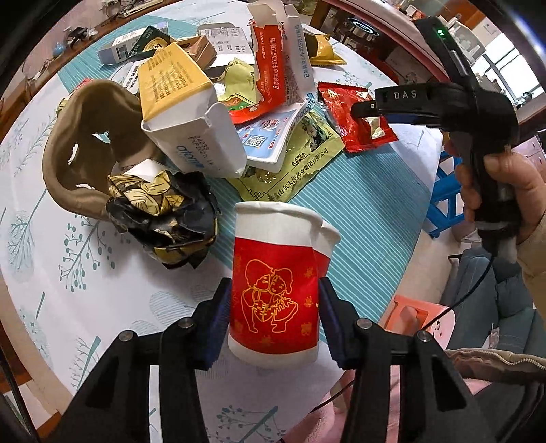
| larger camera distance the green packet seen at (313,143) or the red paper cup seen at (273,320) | The green packet. |
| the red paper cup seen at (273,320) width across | 42mm. |
